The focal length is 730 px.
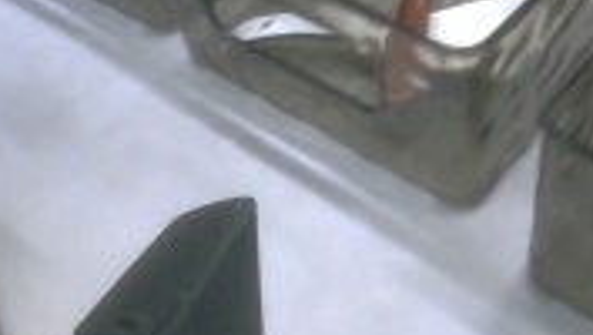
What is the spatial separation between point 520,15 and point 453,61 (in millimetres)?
24

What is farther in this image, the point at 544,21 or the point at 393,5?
the point at 393,5

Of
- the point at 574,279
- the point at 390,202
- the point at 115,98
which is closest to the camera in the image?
the point at 574,279

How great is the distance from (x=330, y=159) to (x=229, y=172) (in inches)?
1.52

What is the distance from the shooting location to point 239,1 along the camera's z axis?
270mm

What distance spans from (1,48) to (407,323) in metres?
0.233

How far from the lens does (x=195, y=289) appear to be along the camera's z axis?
0.076 m

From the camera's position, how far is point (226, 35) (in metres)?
0.288

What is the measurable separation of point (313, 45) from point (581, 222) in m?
0.114

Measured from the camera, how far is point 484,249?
0.243 metres

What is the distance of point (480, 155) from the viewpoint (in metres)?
0.234

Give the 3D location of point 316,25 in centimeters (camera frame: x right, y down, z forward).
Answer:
(0.8, -4.8, 24.8)

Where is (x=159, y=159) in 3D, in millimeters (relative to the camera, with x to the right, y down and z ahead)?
(-52, -3, 295)

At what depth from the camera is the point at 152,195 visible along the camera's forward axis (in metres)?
0.284

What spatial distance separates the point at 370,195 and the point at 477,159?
0.048 meters

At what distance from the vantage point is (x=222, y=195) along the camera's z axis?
27.8 cm

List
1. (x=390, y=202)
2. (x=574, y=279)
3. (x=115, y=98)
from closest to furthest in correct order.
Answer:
(x=574, y=279) < (x=390, y=202) < (x=115, y=98)

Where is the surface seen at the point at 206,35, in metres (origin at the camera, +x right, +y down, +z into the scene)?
(-0.035, -0.052, 0.300)

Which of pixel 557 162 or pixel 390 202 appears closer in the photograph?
pixel 557 162

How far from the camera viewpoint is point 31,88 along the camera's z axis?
1.098ft

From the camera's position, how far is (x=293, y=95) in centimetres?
28.2

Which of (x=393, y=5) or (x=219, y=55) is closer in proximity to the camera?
(x=219, y=55)

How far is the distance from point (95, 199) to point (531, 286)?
164 millimetres
